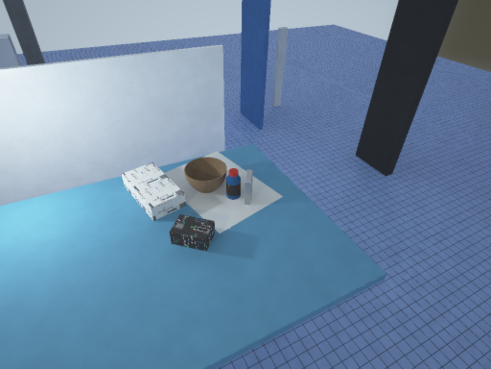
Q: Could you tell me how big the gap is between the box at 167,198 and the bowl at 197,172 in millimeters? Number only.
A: 39
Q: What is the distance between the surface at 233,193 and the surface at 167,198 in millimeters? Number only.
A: 211
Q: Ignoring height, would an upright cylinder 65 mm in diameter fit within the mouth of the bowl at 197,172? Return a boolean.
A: true
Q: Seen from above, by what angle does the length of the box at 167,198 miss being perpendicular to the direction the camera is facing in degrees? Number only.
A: 50
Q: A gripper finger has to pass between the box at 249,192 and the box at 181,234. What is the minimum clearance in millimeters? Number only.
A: 154
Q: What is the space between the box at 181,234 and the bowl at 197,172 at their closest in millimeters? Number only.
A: 132
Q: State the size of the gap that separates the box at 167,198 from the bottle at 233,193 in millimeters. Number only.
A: 137
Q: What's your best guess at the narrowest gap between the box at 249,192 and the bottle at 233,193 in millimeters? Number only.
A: 18
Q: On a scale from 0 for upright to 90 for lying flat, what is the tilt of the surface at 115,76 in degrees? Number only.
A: 0
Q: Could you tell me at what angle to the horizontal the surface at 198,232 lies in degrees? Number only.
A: 2
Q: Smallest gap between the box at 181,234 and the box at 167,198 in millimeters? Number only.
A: 71
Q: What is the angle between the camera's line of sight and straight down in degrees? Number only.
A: 52
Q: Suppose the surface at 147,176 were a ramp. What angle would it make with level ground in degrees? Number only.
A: 0
